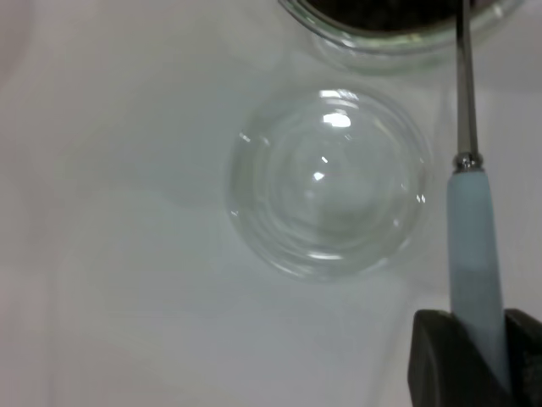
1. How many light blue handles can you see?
Just one
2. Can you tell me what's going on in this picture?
A black gripper holds a light blue-handled metal utensil over a glass container of dark contents, with a clear round glass piece nearby on a white surface.
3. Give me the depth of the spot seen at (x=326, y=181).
23.2 centimeters.
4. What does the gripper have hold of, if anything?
A utensil with a light blue handle
